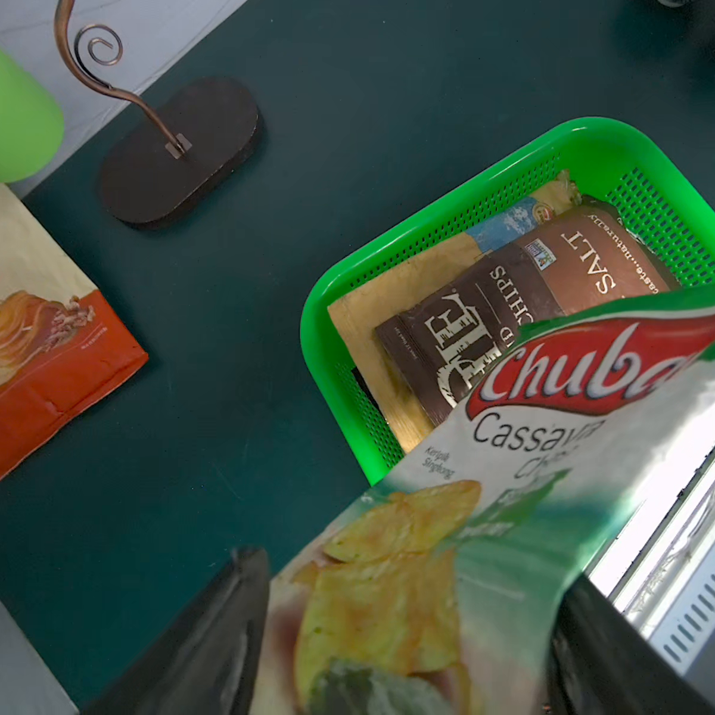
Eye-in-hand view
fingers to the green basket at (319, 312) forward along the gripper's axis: 0.267 m
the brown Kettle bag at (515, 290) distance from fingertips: 0.268 m
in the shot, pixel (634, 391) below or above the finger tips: above
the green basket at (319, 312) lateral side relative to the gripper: left
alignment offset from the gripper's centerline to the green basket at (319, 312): left 0.072 m / down 0.046 m
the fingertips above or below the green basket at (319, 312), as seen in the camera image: below
